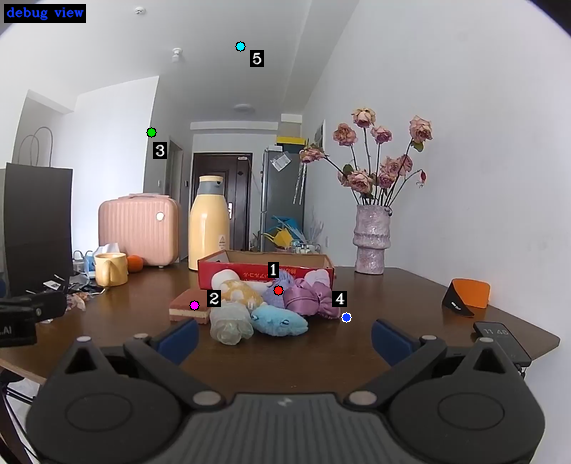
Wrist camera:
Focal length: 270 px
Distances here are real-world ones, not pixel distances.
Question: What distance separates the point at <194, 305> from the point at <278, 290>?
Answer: ~6.4 in

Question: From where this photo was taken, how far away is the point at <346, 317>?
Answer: ~19.6 in

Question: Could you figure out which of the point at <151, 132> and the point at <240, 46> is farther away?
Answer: the point at <151, 132>

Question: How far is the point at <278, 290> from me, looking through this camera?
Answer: ~19.8 in

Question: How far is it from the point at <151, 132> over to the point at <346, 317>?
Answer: ~128.8 in

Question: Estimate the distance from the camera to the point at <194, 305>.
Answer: ~16.9 in

